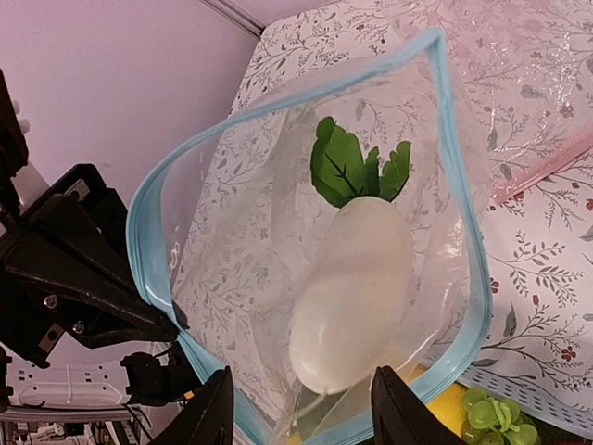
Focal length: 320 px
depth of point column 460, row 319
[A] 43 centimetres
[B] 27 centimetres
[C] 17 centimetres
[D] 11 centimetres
B
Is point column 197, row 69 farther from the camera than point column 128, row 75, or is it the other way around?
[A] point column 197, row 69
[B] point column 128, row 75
A
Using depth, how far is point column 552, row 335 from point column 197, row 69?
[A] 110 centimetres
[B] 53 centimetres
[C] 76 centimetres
C
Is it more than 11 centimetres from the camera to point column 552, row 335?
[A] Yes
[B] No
A
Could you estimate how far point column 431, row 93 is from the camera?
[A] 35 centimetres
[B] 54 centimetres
A
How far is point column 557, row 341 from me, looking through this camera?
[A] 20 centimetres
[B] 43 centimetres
A
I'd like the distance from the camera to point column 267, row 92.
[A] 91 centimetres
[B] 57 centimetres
B
